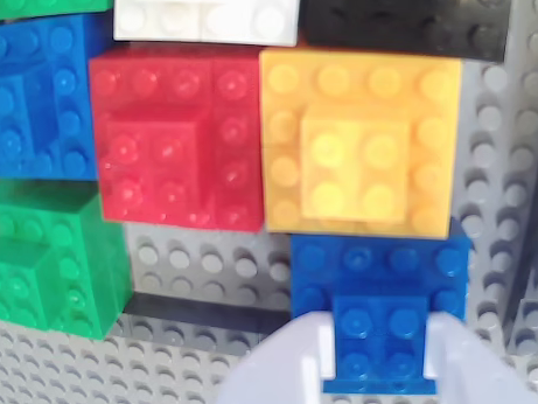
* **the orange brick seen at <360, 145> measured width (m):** 0.032
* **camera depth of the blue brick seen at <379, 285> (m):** 0.118
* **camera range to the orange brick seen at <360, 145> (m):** 0.097
